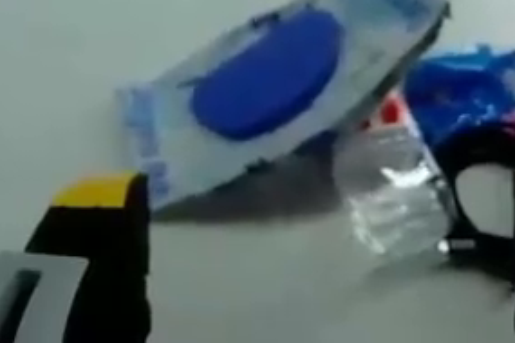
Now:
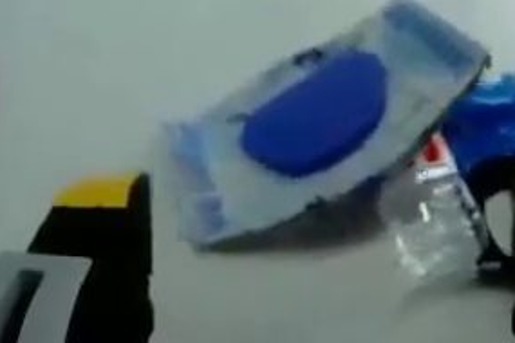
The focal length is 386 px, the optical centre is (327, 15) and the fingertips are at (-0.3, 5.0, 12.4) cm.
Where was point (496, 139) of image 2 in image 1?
[468, 109]
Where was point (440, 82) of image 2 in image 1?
[394, 32]
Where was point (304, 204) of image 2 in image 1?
[245, 166]
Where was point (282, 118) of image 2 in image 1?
[232, 80]
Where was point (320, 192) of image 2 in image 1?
[264, 153]
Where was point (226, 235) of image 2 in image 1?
[169, 201]
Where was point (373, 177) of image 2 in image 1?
[319, 136]
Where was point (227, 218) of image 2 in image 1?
[171, 183]
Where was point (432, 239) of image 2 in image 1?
[395, 213]
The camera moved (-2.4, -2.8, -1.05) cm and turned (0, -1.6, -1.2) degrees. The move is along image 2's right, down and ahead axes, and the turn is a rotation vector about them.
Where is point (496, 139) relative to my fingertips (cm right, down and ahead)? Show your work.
Match in image 1: (468, 109)
Lens distortion: too large to triangulate
Depth: about 29.0 cm
Right of the camera: about 14.1 cm
Down from the camera: about 10.5 cm
Offset = (right, down, depth) - fingertips = (14.1, 10.5, 29.0) - (-0.3, 5.0, 12.4) = (14.4, 5.5, 16.6) cm
Between the fingers? no
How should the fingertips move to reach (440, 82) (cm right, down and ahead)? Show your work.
Match in image 1: (394, 32)
Lens distortion: small
Without the rotation = (394, 32) rotated by (0, 1.6, 1.2) degrees = (405, 34)
Disparity in y = 34 - 82 = -48 px
Pixels from centre = 34 - 15 = 19 px
Depth = (focal length * move down - pixels from centre * move ahead) / disparity = (386 * (-2.8) - 19 * (-1.05)) / (-48) = (-1080.8 - (-19.95)) / (-48) = -1060.85 / (-48) = 22.1 cm
Right of the camera: about 6.7 cm
Down from the camera: about 4.0 cm
Offset = (right, down, depth) - fingertips = (6.7, 4.0, 22.1) - (-0.3, 5.0, 12.4) = (7.0, -1.0, 9.7) cm
Between the fingers? no
